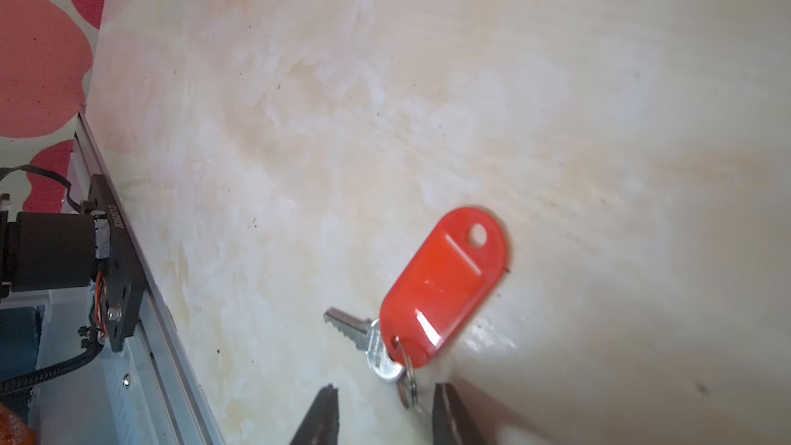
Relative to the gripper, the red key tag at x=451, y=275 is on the right.
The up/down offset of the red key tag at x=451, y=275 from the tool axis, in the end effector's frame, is 28 mm up.
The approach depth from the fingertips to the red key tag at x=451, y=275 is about 16 mm.
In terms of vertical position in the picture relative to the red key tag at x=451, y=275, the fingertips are further down.
